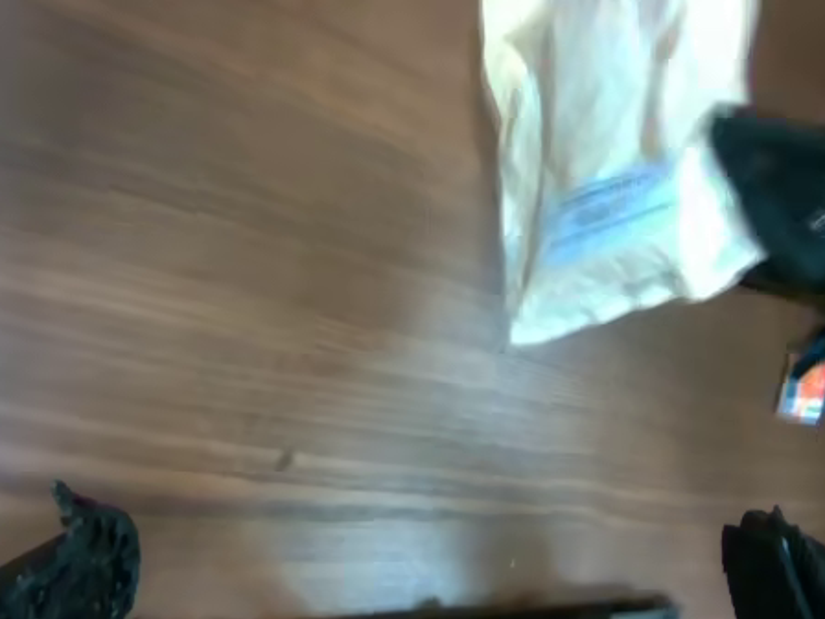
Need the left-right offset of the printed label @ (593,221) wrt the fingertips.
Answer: 7.5 cm to the right
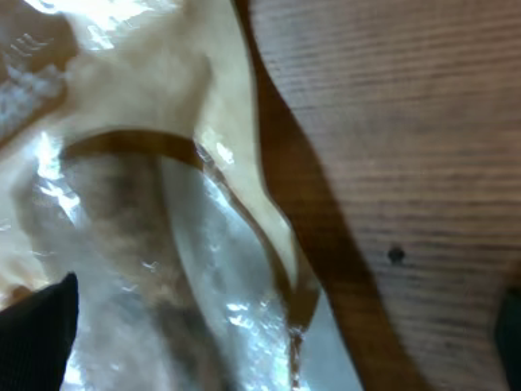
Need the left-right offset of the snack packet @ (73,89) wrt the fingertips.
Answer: 7.0 cm to the left
